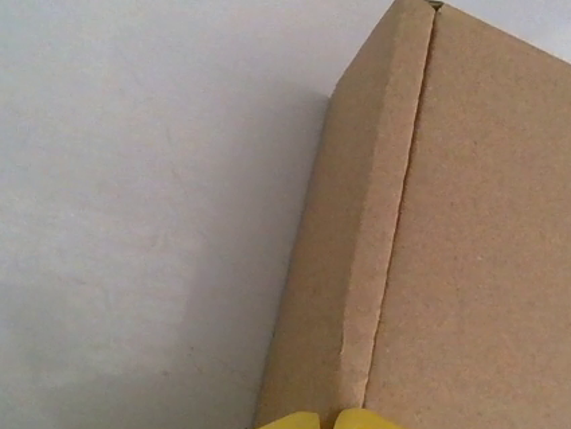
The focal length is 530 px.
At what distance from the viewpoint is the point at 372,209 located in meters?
0.097

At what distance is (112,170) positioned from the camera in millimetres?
128

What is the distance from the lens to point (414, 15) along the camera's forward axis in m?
0.109

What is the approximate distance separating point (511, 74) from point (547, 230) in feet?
0.117

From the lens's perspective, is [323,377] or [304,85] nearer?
[323,377]

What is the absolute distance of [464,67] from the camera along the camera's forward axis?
111mm

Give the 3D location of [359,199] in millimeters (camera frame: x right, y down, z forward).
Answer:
(14, -3, 101)

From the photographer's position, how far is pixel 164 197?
13.2 cm

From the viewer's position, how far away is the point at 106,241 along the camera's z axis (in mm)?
124

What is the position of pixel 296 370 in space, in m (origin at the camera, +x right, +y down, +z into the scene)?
(0.002, 0.033, 0.109)

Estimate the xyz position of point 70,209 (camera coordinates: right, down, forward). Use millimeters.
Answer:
(-48, -1, 121)

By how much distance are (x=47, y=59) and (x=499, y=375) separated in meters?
0.121

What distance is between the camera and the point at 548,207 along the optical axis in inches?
4.52

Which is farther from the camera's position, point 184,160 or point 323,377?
point 184,160

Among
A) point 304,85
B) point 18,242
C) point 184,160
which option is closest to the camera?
point 18,242

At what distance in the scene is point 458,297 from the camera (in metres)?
0.101

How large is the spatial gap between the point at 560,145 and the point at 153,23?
0.104 m

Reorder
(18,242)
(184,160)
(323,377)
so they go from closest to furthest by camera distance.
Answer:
(323,377), (18,242), (184,160)

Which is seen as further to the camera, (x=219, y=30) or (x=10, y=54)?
(x=219, y=30)

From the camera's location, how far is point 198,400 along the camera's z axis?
0.414 feet

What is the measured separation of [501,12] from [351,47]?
82 millimetres
